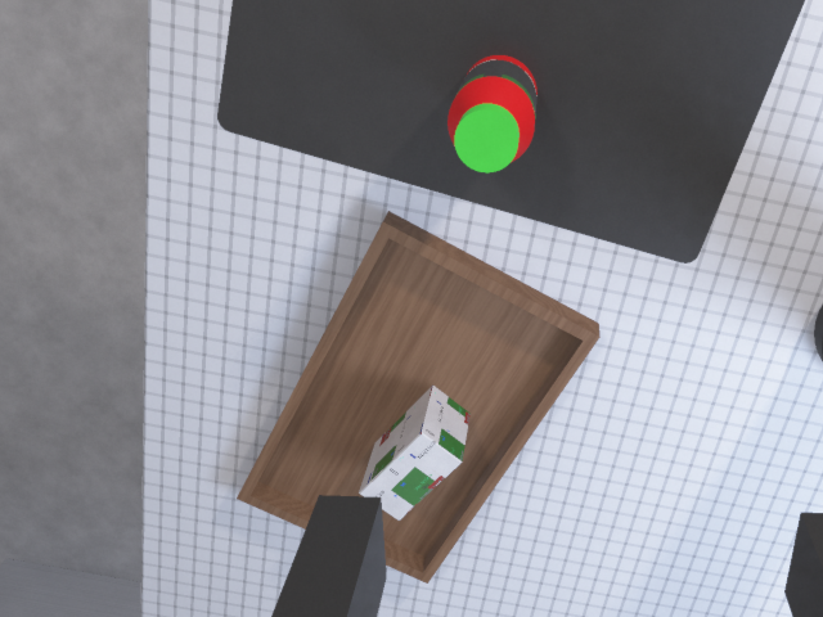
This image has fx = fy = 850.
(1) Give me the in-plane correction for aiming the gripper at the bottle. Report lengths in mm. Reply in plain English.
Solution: 34 millimeters to the left and 20 millimeters up to line up with the bottle.
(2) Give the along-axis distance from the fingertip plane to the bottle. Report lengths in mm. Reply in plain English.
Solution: The bottle is 264 millimeters ahead.
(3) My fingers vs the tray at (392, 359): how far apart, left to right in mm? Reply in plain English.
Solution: From here, 112 millimeters to the left.
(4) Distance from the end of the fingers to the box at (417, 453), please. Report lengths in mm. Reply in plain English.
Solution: I estimate 382 millimeters.
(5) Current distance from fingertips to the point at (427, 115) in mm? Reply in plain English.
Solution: 380 millimeters away.
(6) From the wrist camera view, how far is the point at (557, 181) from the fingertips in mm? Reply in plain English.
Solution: approx 374 millimeters
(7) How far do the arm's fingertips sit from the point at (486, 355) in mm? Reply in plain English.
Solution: Estimated at 407 millimeters.
